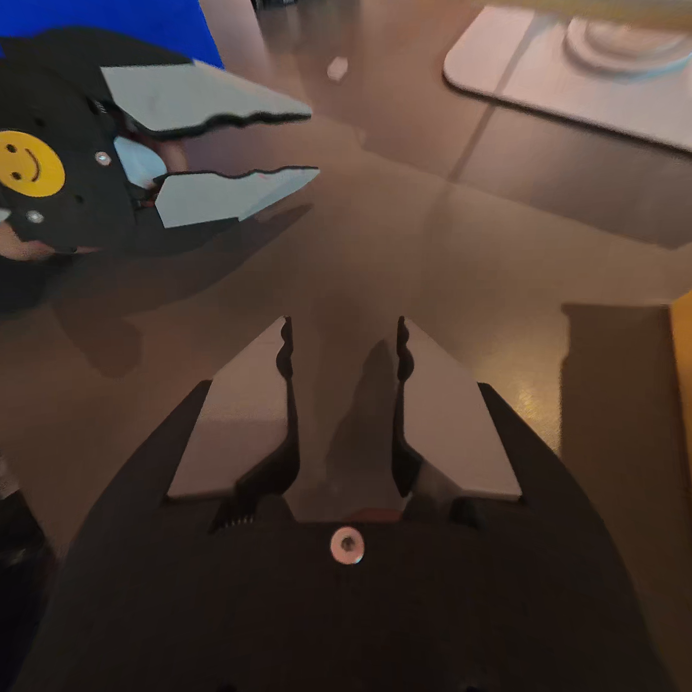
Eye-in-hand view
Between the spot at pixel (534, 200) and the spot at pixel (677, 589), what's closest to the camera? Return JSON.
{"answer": "spot at pixel (677, 589)"}
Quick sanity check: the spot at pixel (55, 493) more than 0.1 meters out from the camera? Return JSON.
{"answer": true}
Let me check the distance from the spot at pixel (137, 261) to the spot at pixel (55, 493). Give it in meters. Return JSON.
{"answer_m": 0.169}
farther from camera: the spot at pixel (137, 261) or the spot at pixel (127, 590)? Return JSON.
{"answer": "spot at pixel (137, 261)"}
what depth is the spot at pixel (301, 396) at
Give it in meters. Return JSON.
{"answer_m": 0.178}
